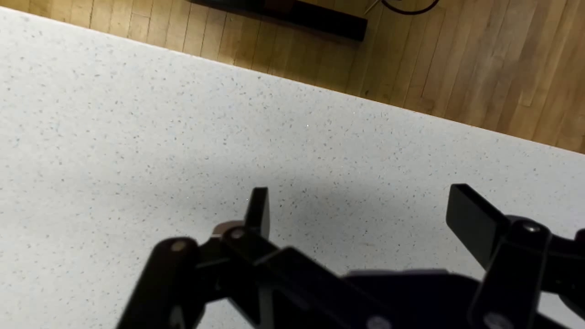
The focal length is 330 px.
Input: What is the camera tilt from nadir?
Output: ~14 deg
